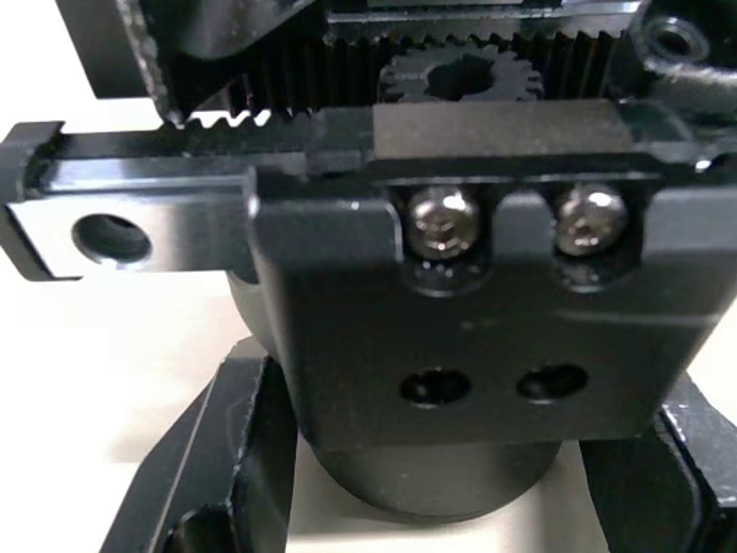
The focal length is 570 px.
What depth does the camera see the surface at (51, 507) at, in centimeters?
Approx. 9.4 centimeters.
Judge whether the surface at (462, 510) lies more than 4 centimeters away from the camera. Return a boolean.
True
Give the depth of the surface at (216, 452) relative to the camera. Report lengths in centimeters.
Approx. 6.2 centimeters.
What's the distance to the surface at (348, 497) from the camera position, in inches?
Approx. 3.6 inches.
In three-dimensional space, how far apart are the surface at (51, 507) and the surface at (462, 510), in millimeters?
Approx. 68 millimeters.
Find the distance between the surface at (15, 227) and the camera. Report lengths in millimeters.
Approx. 53 millimeters.
